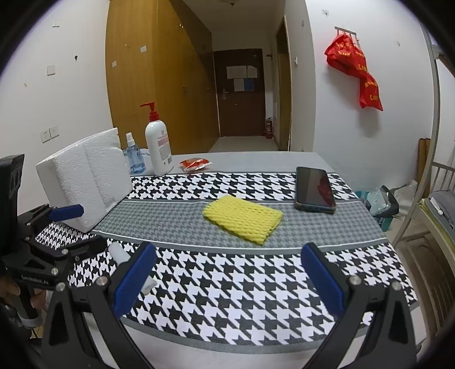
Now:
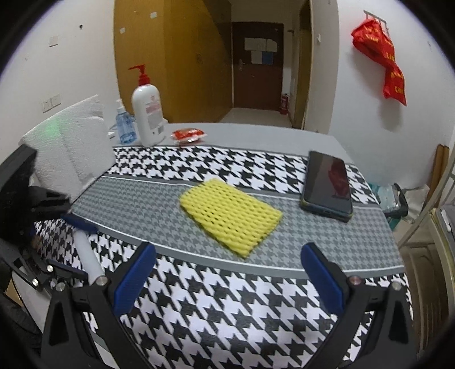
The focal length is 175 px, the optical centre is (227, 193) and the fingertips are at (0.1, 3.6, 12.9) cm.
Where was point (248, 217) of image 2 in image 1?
[258, 217]
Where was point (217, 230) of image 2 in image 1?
[238, 228]
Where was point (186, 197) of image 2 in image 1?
[208, 209]
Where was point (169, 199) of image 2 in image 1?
[193, 213]
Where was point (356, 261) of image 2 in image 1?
[345, 238]
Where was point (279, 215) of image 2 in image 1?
[280, 214]
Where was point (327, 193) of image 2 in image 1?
[314, 195]
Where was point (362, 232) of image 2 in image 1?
[346, 219]
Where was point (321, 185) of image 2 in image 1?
[309, 190]
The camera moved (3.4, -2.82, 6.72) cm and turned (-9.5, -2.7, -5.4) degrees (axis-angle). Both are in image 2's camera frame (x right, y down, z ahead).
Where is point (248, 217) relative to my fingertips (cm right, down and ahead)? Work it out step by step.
Same point in image 1: (258, 217)
Lens distortion: small
With the camera's turn undone = (258, 217) rotated by (9.5, 2.7, 5.4) degrees = (265, 191)
Parallax in y = 191 - 217 = -26 px
Pixels from centre = 191 - 193 = -2 px
Depth = (focal length * move down - pixels from centre * move ahead) / parallax = (175 * (-2.82) - (-2) * 6.72) / (-26) = (-493.5 - (-13.44)) / (-26) = -480.06 / (-26) = 18.5 cm
Right of the camera = (x - centre x) * depth / focal length = (248 - 227) * 18.5 / 175 = 2.2 cm
Down from the camera = (y - centre y) * depth / focal length = (217 - 193) * 18.5 / 175 = 2.5 cm
From the fingertips = (right, down, depth) - fingertips = (2.2, 2.5, 18.5) - (0.1, 3.6, 12.9) = (2.1, -1.1, 5.6) cm
Between the fingers? no
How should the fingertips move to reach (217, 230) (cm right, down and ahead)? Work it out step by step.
Same point in image 1: (238, 228)
Lens distortion: small
With the camera's turn undone = (238, 228) rotated by (9.5, 2.7, 5.4) degrees = (244, 200)
Parallax in y = 200 - 230 = -30 px
Pixels from centre = 200 - 193 = 7 px
Depth = (focal length * move down - pixels from centre * move ahead) / parallax = (175 * (-2.82) - 7 * 6.72) / (-30) = (-493.5 - 47.04) / (-30) = -540.54 / (-30) = 18.0 cm
Right of the camera = (x - centre x) * depth / focal length = (217 - 227) * 18.0 / 175 = -1.0 cm
Down from the camera = (y - centre y) * depth / focal length = (230 - 193) * 18.0 / 175 = 3.8 cm
From the fingertips = (right, down, depth) - fingertips = (-1.0, 3.8, 18.0) - (0.1, 3.6, 12.9) = (-1.1, 0.2, 5.1) cm
Between the fingers? no
